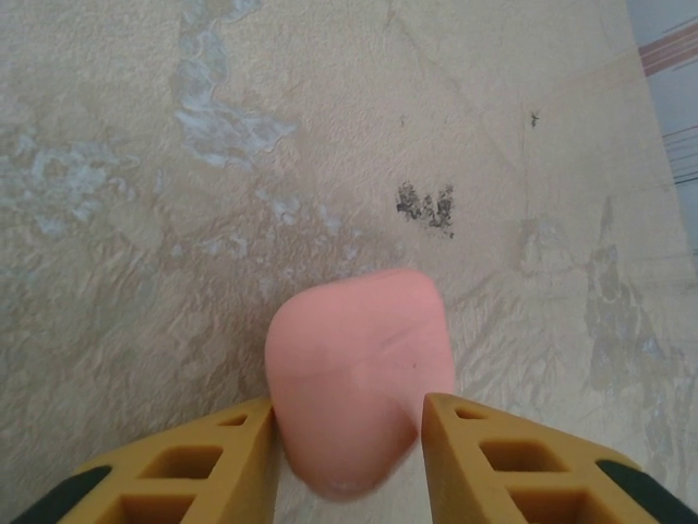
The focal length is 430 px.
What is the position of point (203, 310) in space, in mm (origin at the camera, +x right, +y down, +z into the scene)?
(-32, 12, 96)

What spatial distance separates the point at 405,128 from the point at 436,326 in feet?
0.252

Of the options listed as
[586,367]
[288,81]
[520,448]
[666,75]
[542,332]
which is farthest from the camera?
[666,75]

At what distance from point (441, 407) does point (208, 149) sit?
0.077m

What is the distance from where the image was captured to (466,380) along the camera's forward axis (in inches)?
5.86

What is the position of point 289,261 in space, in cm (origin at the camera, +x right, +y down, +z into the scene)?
(-1.4, 0.1, 11.1)

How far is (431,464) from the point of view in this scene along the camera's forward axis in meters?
0.081

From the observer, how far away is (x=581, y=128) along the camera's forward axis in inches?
9.68

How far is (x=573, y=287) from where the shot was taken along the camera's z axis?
0.690ft

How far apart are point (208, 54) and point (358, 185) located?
54 mm

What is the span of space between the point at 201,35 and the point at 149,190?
0.043 m

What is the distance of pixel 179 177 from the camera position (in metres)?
0.096

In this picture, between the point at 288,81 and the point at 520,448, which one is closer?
the point at 520,448

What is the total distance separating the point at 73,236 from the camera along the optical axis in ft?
0.268

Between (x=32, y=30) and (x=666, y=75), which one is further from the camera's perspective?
(x=666, y=75)

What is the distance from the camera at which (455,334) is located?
5.83 inches

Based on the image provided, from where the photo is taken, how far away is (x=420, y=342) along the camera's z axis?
3.76 inches
